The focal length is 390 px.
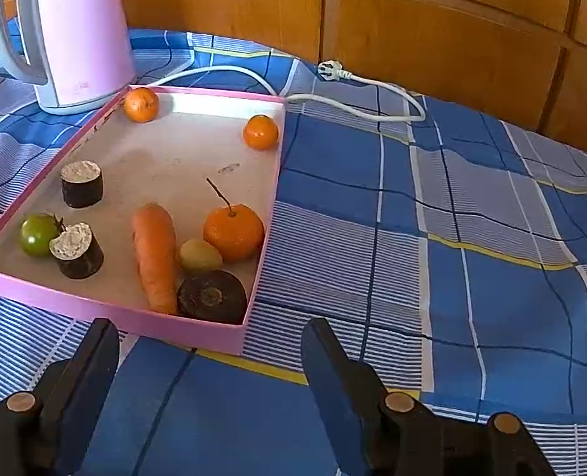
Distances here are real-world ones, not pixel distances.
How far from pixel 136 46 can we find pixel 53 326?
0.52 metres

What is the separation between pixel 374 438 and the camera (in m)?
0.07

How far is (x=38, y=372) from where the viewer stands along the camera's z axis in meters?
0.18

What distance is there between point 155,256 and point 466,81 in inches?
21.01

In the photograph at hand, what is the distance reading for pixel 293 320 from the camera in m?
0.24

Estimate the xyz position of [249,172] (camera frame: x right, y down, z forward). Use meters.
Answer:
(-0.039, -0.059, 0.349)

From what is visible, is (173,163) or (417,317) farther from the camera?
(173,163)

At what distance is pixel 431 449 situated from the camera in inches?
2.64

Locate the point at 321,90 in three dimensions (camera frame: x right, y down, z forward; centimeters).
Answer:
(4.4, -19.6, 50.1)

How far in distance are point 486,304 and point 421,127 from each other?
0.873 feet

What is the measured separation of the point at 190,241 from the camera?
0.801ft

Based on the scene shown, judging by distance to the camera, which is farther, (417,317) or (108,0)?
(108,0)

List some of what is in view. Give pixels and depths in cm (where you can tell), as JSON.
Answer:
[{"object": "pink electric kettle", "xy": [65, 18], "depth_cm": 33.5}, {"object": "carrot", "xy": [155, 257], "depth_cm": 22.9}, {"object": "small yellow-green fruit", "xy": [200, 257], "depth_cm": 23.9}, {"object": "pink tray", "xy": [116, 310]}, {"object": "green tomato", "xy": [38, 235], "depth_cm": 22.1}, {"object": "stem", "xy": [220, 194]}]

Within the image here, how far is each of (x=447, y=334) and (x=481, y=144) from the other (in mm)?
313

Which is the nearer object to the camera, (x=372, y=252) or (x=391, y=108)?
(x=372, y=252)

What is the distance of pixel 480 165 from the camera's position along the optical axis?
1.381 feet

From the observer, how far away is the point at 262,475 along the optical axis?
0.551 feet

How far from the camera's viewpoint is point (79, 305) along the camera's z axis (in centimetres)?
19.7
